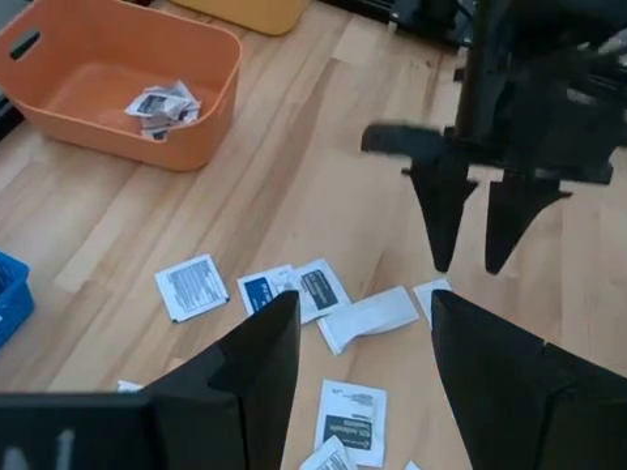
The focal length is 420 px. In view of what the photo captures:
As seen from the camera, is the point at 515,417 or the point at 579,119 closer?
the point at 515,417

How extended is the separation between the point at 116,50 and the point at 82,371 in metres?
0.339

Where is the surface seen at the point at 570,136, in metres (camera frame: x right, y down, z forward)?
(0.145, -0.056, 0.232)

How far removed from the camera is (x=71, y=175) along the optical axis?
0.408 metres

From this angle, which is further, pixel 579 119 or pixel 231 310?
pixel 231 310

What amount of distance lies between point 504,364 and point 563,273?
423 millimetres

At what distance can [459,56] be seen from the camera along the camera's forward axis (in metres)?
0.595

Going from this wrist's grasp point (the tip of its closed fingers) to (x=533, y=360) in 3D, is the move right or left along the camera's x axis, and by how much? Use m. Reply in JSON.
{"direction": "right", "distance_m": 0.021}

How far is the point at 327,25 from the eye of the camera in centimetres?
59.1

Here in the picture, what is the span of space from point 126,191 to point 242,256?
13.0cm

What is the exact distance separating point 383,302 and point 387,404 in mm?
87

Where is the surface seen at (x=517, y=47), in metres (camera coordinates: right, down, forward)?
(0.125, -0.115, 0.253)

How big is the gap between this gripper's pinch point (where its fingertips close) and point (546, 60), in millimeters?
223

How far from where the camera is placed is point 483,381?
0.076 meters

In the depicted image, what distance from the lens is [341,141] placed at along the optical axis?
478 mm

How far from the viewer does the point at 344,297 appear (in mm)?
377

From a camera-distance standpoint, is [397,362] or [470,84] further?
[397,362]

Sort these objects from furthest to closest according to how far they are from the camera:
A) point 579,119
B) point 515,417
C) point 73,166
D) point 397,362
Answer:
point 73,166 → point 397,362 → point 579,119 → point 515,417

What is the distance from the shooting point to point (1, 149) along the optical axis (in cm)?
41.3

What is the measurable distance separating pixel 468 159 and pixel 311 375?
0.203m

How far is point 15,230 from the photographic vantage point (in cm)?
37.2

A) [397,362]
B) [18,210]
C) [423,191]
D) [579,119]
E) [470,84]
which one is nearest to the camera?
[579,119]

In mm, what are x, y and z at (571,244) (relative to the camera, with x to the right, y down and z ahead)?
(281, 11, 446)

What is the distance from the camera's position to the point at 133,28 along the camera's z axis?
44.3 cm

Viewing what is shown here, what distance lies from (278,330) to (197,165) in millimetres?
368

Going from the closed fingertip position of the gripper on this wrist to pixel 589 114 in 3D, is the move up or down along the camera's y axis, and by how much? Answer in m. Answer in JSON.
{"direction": "up", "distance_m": 0.086}

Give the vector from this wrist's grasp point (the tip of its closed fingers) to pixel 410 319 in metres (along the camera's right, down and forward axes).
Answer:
(0.073, 0.055, 0.265)
